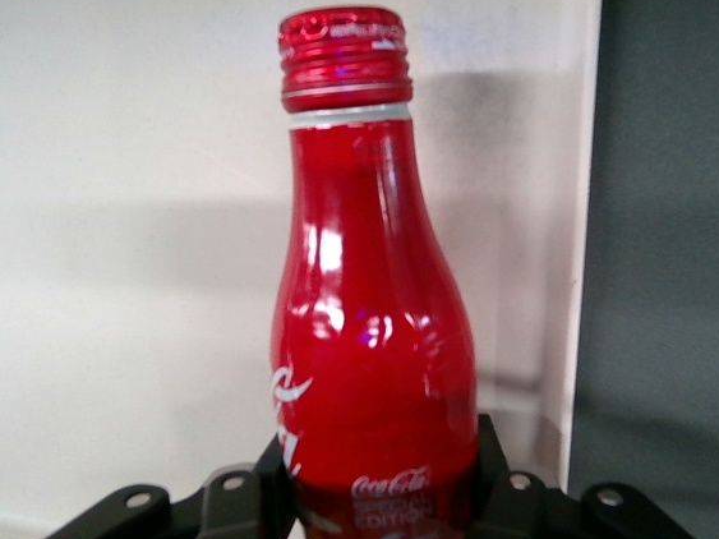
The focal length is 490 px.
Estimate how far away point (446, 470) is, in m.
0.115
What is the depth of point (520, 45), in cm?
14.8
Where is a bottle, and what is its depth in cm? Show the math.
Position in the image: (373, 348)
Endpoints: (279, 296), (455, 287)
Size in the image = √((455 - 279)² + (296 - 287)²) = 176 px
Actual size ≈ 4.0 cm
Distance = focal length · actual size / size in the image = 490 · 4.0 / 176 = 11.1 cm
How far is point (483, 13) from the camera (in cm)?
14.9
